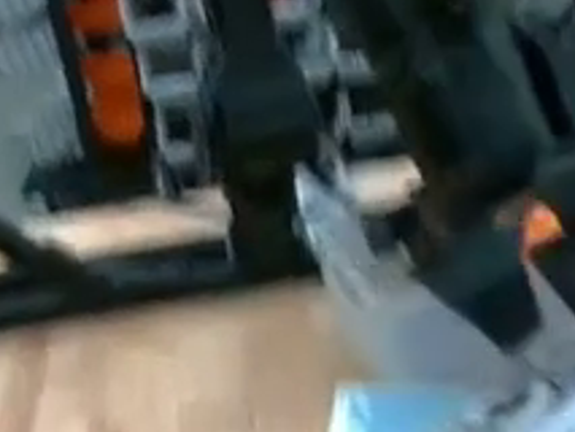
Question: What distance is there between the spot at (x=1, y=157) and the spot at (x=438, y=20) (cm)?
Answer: Approximately 315.6 centimeters

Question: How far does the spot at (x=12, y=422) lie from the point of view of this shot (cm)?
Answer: Approximately 55.9 centimeters

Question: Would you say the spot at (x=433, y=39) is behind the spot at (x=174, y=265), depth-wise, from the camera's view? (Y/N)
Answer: N

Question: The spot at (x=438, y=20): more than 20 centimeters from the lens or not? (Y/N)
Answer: Y

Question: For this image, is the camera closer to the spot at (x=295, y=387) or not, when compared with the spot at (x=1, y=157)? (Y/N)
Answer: Y

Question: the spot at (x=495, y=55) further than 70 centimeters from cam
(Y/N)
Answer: N

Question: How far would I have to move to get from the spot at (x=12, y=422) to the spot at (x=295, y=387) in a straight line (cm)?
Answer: Approximately 18.7 centimeters

